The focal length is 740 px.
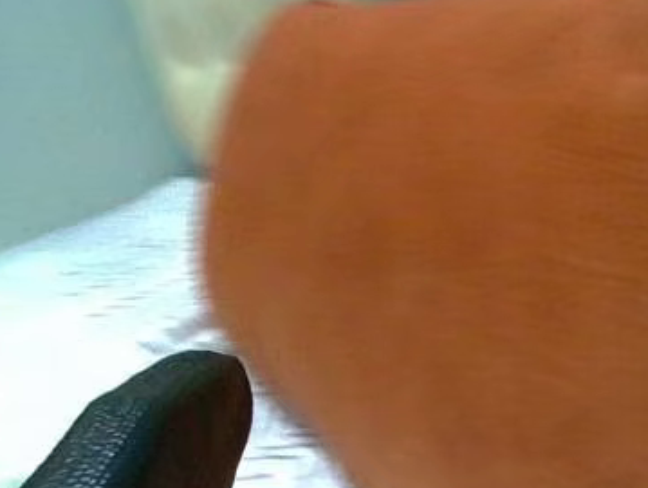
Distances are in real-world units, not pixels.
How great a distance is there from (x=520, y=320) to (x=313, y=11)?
261 millimetres

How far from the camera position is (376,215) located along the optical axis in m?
0.271

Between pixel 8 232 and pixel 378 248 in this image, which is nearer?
pixel 378 248

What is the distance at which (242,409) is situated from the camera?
0.338ft

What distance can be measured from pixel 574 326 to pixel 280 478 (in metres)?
0.216

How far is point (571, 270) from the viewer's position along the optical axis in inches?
7.08

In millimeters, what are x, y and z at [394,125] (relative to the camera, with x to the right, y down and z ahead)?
(27, -44, 274)

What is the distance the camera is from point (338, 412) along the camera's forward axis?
0.288 m

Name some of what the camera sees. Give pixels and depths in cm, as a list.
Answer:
- pillow (567, 243): 18.3 cm

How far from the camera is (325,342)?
29.8 centimetres

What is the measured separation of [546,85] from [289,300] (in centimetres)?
16.6

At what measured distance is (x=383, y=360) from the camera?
0.837 ft

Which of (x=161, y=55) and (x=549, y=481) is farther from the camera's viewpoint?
(x=161, y=55)

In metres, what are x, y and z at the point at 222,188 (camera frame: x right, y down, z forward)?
(-0.057, -0.031, 0.433)

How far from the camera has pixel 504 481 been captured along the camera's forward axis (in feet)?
0.633

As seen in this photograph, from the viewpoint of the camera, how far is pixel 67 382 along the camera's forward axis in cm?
54.0

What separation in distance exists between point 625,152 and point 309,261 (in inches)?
6.59

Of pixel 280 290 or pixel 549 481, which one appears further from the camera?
pixel 280 290
